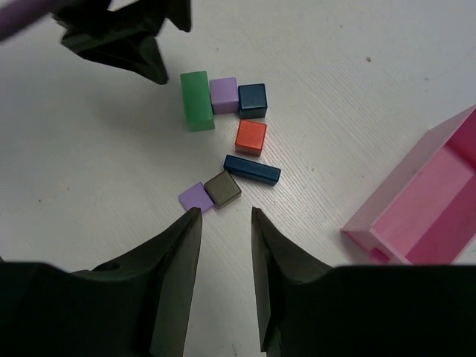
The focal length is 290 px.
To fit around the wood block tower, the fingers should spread 1.1 inches.
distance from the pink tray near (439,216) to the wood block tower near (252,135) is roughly 9.0 inches
